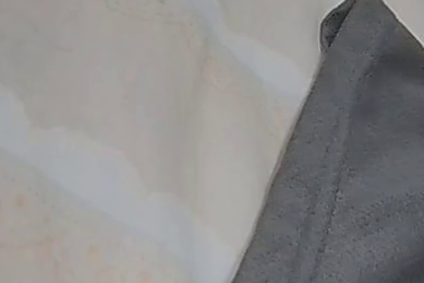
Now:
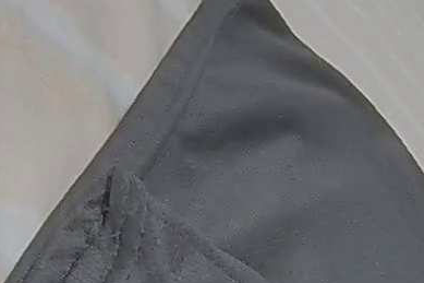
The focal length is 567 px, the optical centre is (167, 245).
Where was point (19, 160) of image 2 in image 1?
out of view
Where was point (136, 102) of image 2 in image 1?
out of view
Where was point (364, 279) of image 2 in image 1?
out of view
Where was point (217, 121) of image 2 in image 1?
out of view
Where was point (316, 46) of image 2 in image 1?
out of view
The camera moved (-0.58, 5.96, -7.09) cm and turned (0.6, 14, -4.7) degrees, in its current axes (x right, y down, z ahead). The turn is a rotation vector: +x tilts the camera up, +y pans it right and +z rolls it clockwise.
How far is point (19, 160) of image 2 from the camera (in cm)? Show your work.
Same point in image 1: out of view, so can't triangulate
Depth ≈ 15.0 cm
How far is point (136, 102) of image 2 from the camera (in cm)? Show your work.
Same point in image 1: out of view, so can't triangulate
Depth ≈ 18.9 cm
